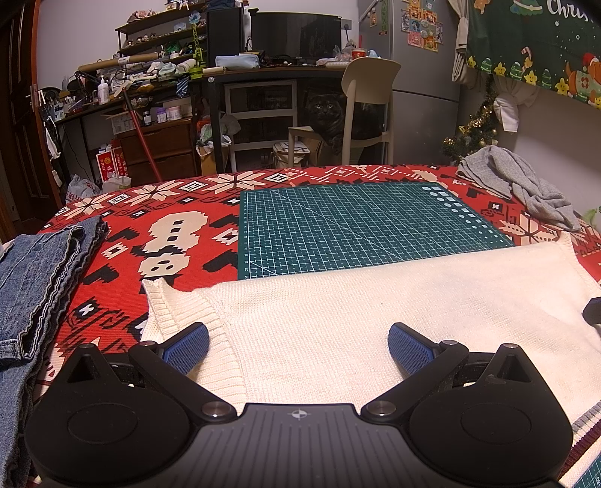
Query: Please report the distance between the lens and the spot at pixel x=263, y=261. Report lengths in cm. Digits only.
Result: 22.9
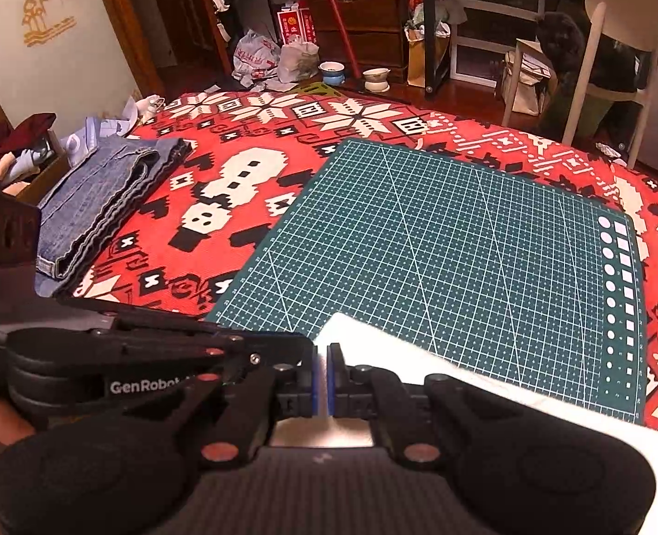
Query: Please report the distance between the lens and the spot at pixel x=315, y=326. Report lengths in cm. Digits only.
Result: 20.6
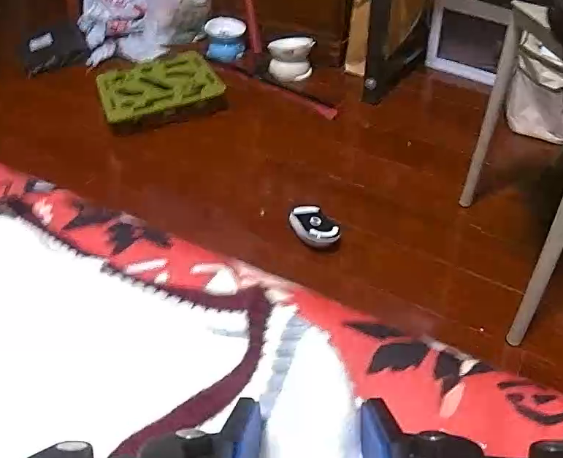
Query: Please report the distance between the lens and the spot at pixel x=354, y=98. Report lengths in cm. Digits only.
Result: 137.5
